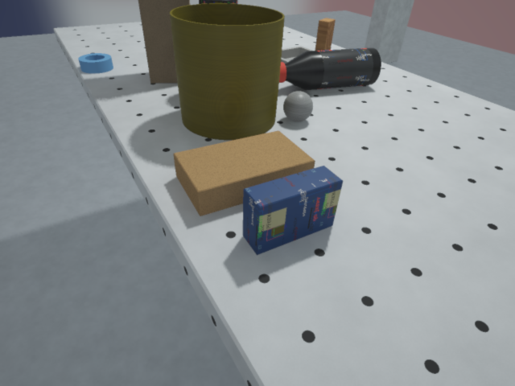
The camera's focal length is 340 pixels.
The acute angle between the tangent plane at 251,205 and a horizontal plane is 89°.
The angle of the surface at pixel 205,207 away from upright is 0°.
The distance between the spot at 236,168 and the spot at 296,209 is 8.2 cm.
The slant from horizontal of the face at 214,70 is 90°.
